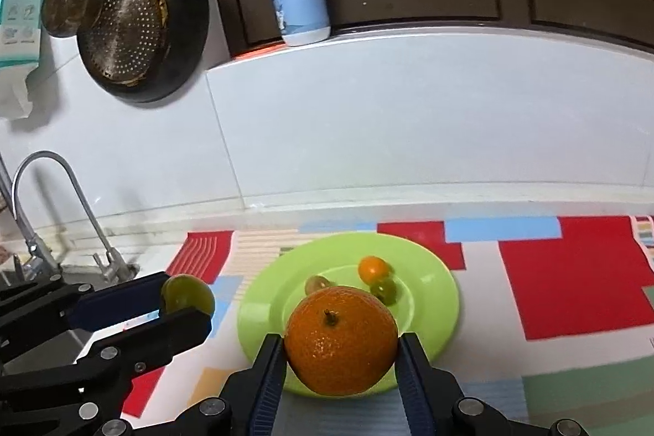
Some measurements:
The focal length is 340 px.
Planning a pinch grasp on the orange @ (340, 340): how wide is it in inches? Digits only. 1.5
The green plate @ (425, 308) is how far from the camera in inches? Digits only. 12.3
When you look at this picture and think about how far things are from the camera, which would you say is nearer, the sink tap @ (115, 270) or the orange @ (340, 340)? orange
